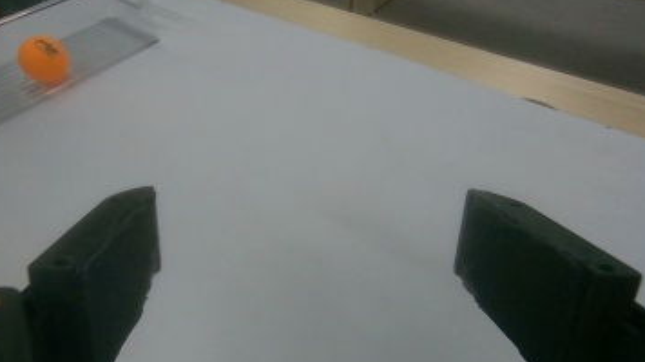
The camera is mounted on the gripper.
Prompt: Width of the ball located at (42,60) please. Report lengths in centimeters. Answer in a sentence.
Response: I'd put it at 3.8 cm.

